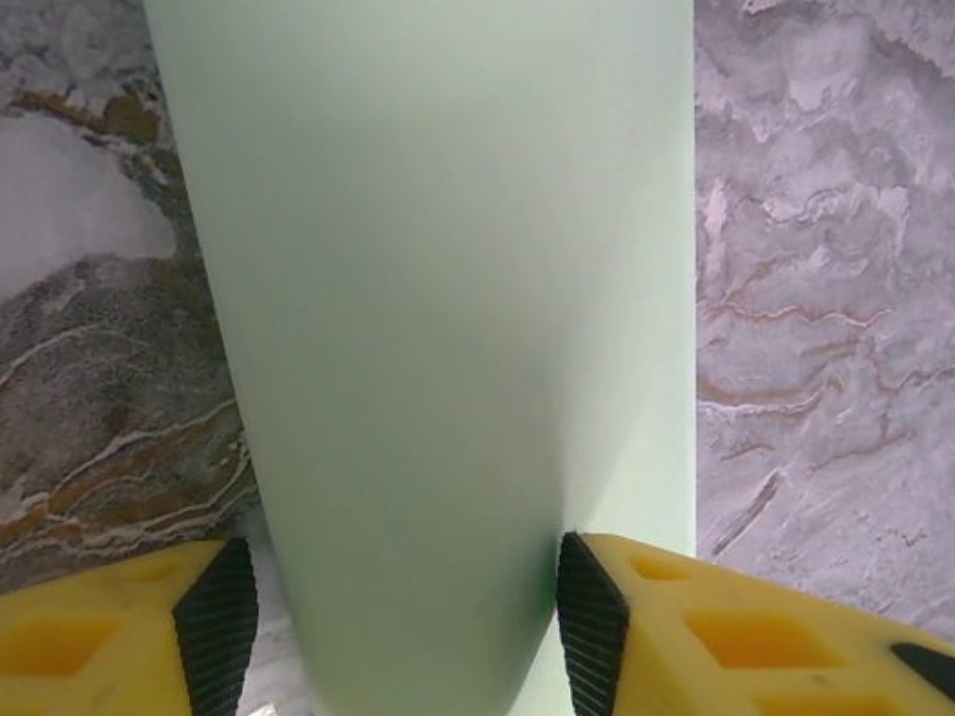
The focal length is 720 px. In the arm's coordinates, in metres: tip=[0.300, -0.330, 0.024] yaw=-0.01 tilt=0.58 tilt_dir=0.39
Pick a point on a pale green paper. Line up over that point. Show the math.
Pale green paper: pixel (425, 66)
Where the gripper would land: (401, 572)
Error right in the picture ≈ -0.001 m
Error up in the picture ≈ 0.062 m
Picture right, in the arm's axes = (cos(yaw), sin(yaw)) = (cos(-0.01), sin(-0.01)) = (1.000, -0.010)
Picture up, in the arm's axes = (-sin(yaw), cos(yaw)) = (0.010, 1.000)
Move = error right × picture right + error up × picture up = -0.001 × (1.000, -0.010) + 0.062 × (0.010, 1.000) = (0.000, 0.062) m
New position = tip + move = (0.300, -0.330) + (0.000, 0.062) = (0.300, -0.268) m
Length of the move = √(0.000² + 0.062²) = 0.062 m
Lined up already (within 0.02 m)? 0.062 ≥ 0.02, so no
